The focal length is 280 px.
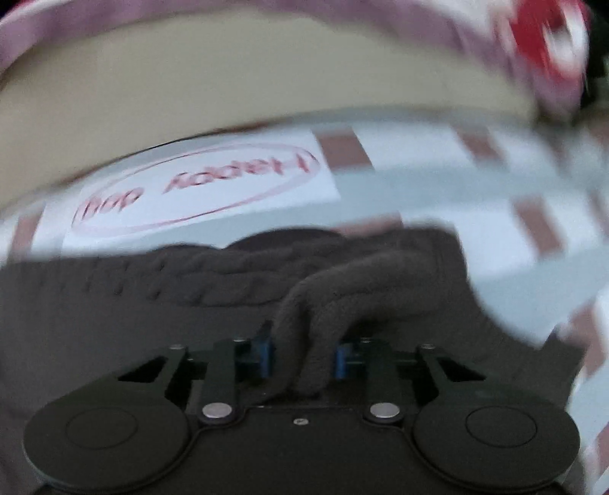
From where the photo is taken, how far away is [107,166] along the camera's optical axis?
0.269 metres

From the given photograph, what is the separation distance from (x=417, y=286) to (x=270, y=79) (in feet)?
0.844

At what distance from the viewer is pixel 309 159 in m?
0.255

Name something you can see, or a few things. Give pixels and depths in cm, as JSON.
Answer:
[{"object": "checked sheet", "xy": [418, 182], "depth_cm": 24.1}]

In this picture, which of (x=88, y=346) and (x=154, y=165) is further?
(x=154, y=165)

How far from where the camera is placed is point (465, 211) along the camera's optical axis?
0.735 ft

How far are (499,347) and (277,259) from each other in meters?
0.141

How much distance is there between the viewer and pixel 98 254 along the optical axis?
0.204 metres

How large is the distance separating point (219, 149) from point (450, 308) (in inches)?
10.05

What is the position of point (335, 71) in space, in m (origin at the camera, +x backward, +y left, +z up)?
(-0.258, -0.031, 0.212)

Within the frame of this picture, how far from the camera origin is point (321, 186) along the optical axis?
23.7cm

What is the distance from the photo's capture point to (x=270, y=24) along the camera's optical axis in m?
0.198

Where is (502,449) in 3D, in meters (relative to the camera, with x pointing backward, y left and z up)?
(-0.039, -0.041, -0.038)

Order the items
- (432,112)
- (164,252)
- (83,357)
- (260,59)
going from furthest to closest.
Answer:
(432,112) → (260,59) → (164,252) → (83,357)

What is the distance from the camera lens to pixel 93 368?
130 millimetres

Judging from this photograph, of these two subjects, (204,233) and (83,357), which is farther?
(204,233)

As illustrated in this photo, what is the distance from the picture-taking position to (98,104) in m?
0.210

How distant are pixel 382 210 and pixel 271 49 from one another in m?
0.197
